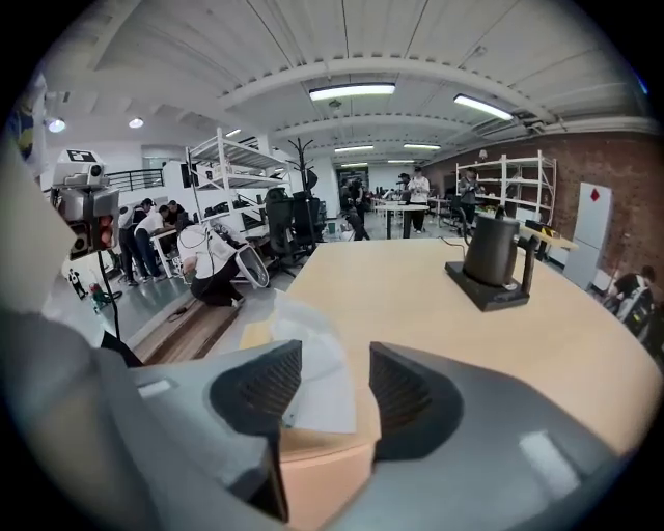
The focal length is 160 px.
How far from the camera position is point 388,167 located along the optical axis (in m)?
5.068

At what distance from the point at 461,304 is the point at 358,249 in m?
0.444

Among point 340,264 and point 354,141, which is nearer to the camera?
point 340,264

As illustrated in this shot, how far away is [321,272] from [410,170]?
639.9 centimetres

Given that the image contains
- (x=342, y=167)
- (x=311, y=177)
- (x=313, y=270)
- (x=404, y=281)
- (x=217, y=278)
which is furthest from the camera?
(x=342, y=167)

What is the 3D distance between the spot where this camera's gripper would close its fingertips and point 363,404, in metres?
0.133

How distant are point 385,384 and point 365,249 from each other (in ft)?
1.935

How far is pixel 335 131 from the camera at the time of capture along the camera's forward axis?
3384 mm

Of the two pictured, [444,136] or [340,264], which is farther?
[444,136]

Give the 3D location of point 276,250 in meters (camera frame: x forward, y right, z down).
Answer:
(1.761, -0.674, -0.158)

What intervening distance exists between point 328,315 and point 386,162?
6.420 meters

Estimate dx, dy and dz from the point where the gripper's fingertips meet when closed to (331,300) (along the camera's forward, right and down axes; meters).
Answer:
(0.250, 0.001, 0.031)

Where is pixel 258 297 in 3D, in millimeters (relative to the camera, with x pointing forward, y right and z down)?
(1747, -903, 399)

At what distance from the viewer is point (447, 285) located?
349mm

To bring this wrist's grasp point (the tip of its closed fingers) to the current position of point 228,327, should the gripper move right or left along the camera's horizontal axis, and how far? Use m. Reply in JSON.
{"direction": "left", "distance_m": 1.016}

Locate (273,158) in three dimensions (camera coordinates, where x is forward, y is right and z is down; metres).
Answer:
(2.335, -1.066, -1.858)

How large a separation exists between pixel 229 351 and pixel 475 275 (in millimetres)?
1569

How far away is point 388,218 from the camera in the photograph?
2834 millimetres

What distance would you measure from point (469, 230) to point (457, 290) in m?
4.534

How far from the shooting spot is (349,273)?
18.44 inches

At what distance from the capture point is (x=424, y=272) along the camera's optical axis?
0.424 m

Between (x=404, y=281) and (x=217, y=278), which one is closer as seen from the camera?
(x=404, y=281)

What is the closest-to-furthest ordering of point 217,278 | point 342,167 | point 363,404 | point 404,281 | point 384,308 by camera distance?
point 363,404 → point 384,308 → point 404,281 → point 217,278 → point 342,167

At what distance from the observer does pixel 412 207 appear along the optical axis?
2266 millimetres

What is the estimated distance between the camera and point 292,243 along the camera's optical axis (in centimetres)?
192.4

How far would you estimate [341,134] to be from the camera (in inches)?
141.53

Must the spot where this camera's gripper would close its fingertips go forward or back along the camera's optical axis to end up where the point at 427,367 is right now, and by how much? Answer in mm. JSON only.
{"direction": "back", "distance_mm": 44}
